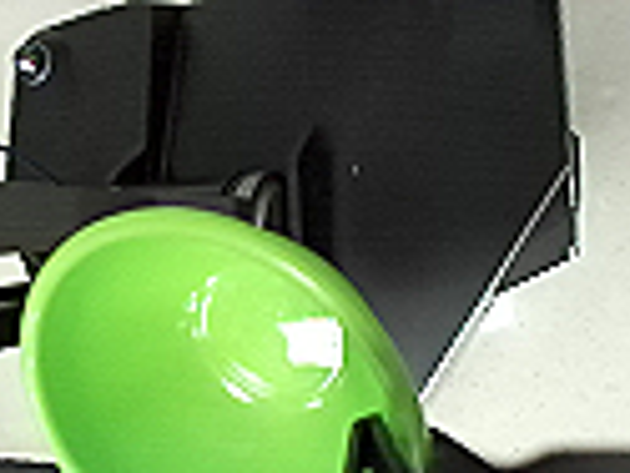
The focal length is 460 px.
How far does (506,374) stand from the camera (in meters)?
0.679

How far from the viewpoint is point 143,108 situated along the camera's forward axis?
51.5 cm

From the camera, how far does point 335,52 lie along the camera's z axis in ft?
1.423

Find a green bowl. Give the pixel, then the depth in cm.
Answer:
(219,359), 17.8 cm

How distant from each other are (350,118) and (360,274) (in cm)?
14.6

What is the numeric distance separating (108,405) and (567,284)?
648 mm

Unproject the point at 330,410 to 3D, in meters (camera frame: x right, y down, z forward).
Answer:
(0.006, 0.064, 0.167)

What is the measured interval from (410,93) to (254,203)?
0.578ft

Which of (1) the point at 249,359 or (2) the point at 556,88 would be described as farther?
(2) the point at 556,88

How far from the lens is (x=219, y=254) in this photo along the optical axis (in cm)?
16.6

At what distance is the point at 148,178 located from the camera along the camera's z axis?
513 mm

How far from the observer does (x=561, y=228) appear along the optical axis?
0.413 metres

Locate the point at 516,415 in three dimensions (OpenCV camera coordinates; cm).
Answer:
(30.1, 26.8, 67.6)

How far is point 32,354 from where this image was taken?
15.8 cm

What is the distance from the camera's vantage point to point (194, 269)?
168mm

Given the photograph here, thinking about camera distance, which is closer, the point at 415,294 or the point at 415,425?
the point at 415,425

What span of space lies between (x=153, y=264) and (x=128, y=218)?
22 millimetres

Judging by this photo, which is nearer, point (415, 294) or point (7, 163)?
point (415, 294)
